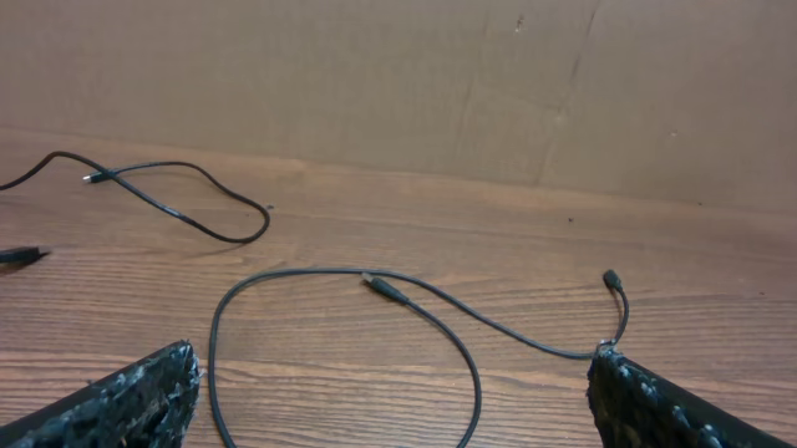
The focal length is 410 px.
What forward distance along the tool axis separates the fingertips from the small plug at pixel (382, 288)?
About 23.6 cm, forward only.

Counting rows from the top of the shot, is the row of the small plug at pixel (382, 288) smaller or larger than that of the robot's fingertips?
The row number is smaller for the small plug at pixel (382, 288).

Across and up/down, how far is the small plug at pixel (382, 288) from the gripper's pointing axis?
The sideways and vertical offset from the gripper's axis to the small plug at pixel (382, 288) is 1.5 cm to the left and 14.3 cm down.

